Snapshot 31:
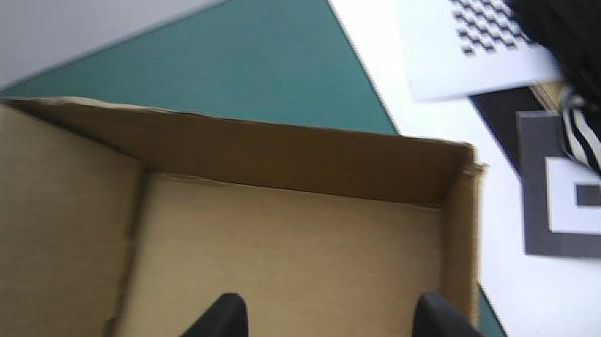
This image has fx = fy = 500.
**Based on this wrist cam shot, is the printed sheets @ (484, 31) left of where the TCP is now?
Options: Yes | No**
No

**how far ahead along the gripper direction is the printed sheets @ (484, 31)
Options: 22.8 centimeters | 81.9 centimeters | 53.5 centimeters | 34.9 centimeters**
34.9 centimeters

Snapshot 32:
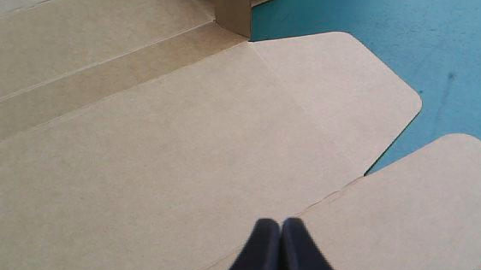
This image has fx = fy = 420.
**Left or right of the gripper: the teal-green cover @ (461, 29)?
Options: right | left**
right

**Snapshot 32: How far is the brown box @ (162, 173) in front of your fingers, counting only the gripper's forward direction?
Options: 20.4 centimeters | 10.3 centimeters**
20.4 centimeters

